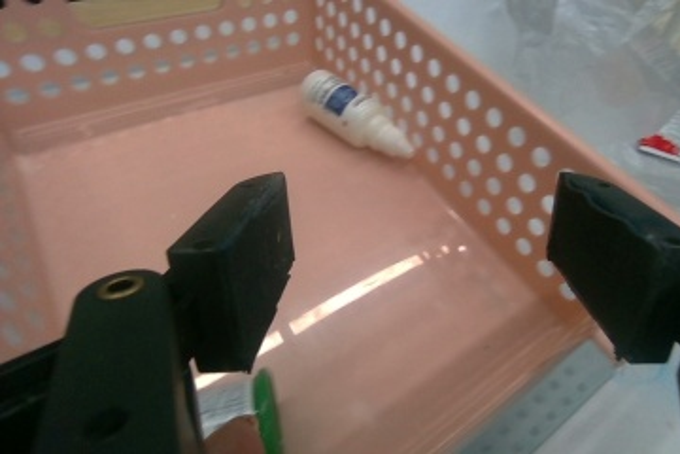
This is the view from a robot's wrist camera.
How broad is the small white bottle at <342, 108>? approx. 1.2 inches
